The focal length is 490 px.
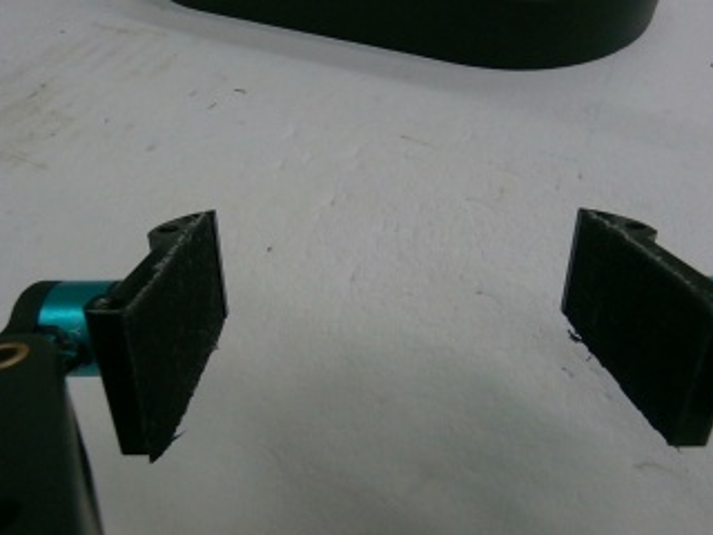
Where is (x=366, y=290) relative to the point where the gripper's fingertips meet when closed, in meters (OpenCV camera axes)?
(-0.006, -0.002, 0.032)

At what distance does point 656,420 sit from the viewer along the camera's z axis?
81mm

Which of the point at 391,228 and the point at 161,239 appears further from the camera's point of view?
the point at 391,228

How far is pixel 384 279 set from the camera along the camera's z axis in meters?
0.15

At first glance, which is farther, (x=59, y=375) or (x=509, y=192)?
(x=509, y=192)

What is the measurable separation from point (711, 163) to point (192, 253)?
0.599 ft

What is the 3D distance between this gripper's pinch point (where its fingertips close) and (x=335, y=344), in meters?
0.03

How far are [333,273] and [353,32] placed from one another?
0.461 feet

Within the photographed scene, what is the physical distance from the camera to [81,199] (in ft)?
0.56

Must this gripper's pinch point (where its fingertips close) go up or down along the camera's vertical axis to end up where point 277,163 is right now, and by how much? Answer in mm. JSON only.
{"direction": "up", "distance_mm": 47}

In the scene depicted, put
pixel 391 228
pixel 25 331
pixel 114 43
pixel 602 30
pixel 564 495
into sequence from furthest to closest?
pixel 114 43 > pixel 602 30 > pixel 391 228 > pixel 564 495 > pixel 25 331

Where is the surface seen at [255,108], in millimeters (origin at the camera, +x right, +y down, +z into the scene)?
(-42, -67, 202)

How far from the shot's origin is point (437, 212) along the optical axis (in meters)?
0.16

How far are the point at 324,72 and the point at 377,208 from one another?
8.9 cm

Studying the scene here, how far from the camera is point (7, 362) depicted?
0.07 m

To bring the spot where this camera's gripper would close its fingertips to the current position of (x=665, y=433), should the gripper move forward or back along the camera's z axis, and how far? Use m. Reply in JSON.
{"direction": "back", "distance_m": 0.034}

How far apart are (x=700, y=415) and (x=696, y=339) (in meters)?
0.01

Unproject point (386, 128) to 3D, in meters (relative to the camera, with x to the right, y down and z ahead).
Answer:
(0.012, -0.055, 0.192)

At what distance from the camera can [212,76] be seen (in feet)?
0.72

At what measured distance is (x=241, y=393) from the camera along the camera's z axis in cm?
12.5

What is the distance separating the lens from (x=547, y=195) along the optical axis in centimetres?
16.7

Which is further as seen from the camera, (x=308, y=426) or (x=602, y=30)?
(x=602, y=30)

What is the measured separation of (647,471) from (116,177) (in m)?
0.19

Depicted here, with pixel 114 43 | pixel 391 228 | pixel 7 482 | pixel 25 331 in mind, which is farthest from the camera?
pixel 114 43

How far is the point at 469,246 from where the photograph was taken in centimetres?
15.3

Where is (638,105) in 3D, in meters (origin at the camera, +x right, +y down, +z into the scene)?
(0.115, -0.066, 0.197)

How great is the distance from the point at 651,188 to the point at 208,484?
0.547ft
